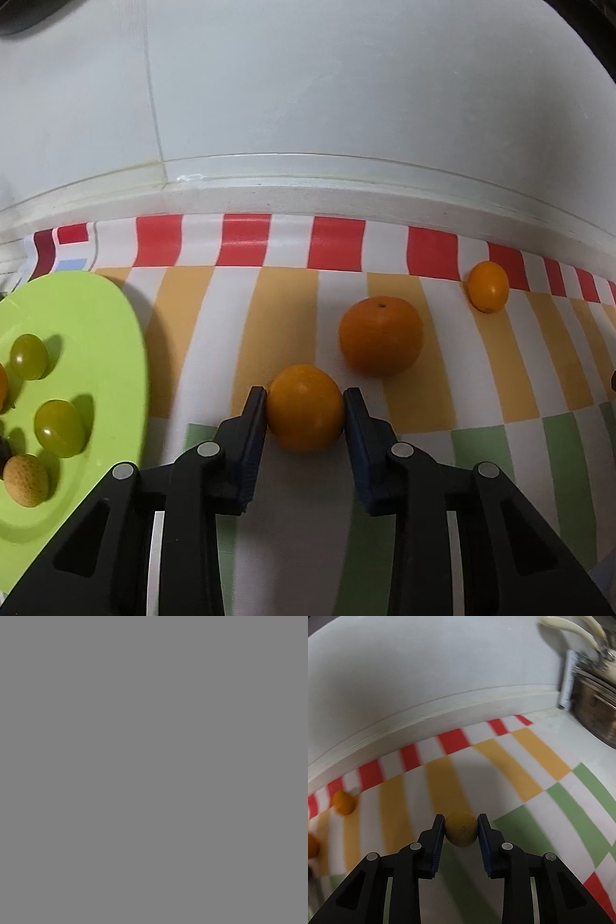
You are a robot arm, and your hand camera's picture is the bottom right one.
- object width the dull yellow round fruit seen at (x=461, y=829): 0.024m
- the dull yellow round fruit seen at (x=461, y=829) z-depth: 0.104m
